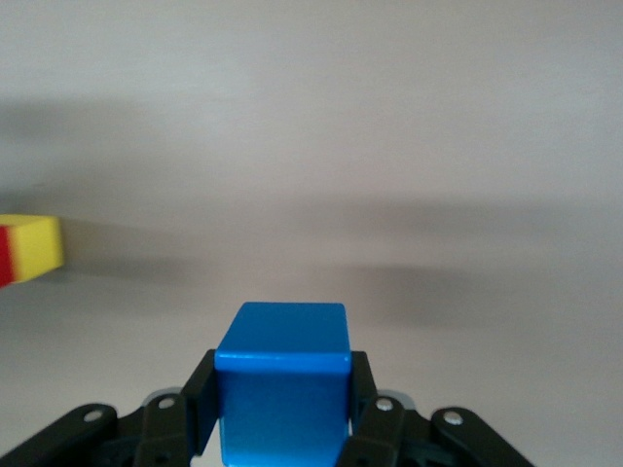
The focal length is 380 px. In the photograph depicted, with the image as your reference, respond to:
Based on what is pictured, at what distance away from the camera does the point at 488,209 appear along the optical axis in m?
0.339

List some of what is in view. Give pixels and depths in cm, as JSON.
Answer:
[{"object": "yellow cube", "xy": [38, 248], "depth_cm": 33.3}, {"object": "blue block", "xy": [283, 380], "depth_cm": 13.8}]

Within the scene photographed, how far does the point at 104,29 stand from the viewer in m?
0.312

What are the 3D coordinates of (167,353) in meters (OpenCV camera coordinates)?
(-0.151, 0.122, 0.386)

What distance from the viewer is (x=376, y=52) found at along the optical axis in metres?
0.311

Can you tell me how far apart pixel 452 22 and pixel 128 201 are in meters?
0.320

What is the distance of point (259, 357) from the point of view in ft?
0.447

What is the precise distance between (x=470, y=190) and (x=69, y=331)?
41.8 centimetres

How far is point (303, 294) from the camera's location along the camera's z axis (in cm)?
36.6

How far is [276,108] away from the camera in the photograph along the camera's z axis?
0.324m

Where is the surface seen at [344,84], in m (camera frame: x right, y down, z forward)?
(0.025, -0.128, 0.318)

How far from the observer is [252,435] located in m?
0.141

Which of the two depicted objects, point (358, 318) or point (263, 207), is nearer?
point (263, 207)

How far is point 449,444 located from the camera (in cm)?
9.8

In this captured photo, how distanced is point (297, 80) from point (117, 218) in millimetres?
209

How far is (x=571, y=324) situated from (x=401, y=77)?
0.942 ft

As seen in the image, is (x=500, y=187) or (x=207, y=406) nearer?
(x=207, y=406)

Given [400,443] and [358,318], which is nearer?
[400,443]
